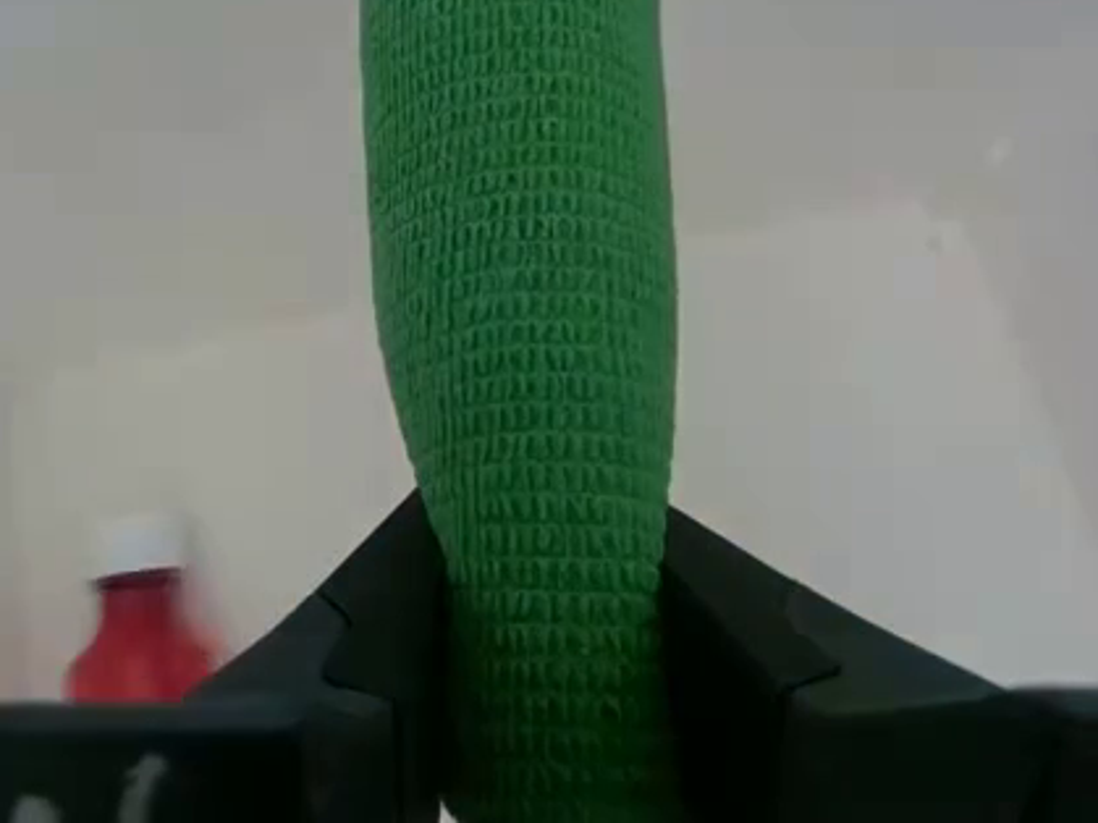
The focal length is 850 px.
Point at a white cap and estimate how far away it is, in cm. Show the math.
Pixel: (137, 543)
Endpoints: (94, 549), (185, 537)
Apparent size = sqrt((185 - 94)^2 + (549 - 537)^2) = 92 px
True size: about 2.6 cm
Depth = focal length * true size / apparent size = 850 * 2.6 / 92 = 24.0 cm
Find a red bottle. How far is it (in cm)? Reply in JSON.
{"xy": [145, 661], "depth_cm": 22.8}
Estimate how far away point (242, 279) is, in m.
0.283
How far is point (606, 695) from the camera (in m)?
0.077
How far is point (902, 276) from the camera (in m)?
0.264
